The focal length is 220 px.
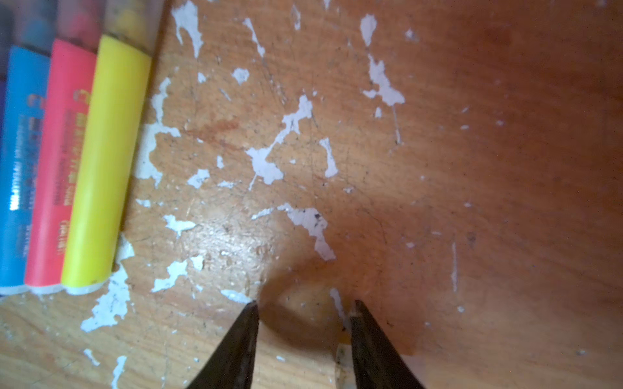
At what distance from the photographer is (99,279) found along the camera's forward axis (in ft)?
0.314

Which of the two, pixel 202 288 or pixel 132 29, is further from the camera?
pixel 202 288

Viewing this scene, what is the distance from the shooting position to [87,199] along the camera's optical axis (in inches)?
3.36

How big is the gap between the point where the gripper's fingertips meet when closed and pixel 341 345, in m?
0.025

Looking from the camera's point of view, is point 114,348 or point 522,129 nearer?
point 522,129

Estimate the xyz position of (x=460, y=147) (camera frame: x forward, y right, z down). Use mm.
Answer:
(84, 60, -15)

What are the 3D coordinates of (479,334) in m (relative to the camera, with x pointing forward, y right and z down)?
(0.094, 0.075, 0.059)

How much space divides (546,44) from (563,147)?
3.5 cm

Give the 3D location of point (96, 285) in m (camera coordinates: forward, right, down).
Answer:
(0.096, -0.091, 0.040)

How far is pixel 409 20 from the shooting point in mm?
80

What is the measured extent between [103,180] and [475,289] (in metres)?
0.156

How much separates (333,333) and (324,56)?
11.0 centimetres

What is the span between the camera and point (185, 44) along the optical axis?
0.087 meters

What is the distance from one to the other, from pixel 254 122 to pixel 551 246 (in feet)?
0.417

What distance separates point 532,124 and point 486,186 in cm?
2.6

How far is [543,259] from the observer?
0.286ft

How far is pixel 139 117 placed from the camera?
0.090m

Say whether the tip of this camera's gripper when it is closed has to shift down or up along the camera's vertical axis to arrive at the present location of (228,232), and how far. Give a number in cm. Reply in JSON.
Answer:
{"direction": "up", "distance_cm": 3.2}

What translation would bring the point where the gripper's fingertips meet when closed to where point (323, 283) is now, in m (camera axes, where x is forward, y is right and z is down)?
(0.002, 0.010, -0.011)

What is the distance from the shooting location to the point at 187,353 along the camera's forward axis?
107mm

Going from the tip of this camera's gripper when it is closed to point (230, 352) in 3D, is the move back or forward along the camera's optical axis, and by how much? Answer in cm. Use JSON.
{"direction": "back", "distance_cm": 2.8}

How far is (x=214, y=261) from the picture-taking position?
0.325ft

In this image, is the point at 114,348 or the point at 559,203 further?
the point at 114,348

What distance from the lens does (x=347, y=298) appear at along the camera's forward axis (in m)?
0.096

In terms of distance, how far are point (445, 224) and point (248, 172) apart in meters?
0.084
